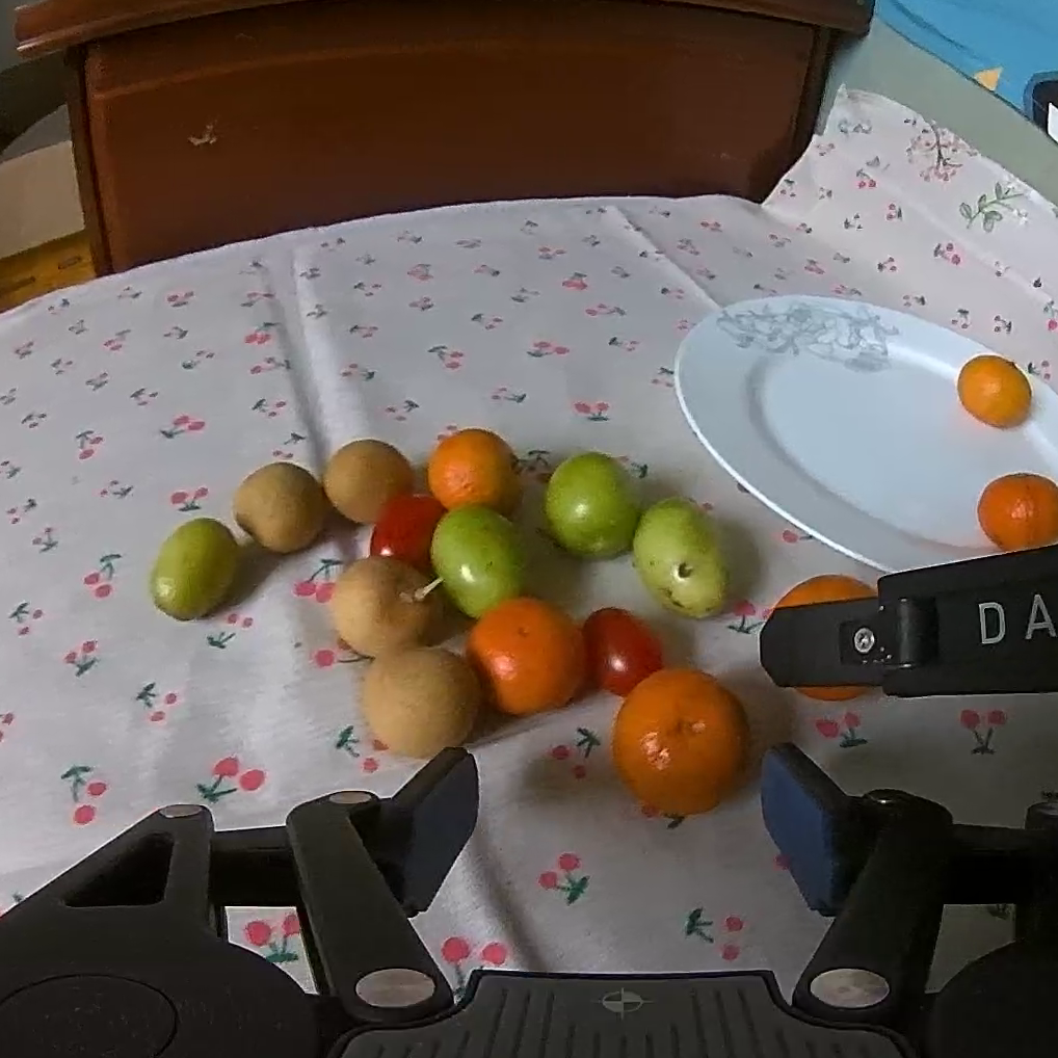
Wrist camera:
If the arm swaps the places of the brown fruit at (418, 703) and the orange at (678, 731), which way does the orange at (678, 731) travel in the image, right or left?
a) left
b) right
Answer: a) left
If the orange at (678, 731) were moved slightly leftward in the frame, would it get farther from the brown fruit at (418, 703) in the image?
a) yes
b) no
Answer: b) no
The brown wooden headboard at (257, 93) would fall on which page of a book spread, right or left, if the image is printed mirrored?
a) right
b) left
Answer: a) right
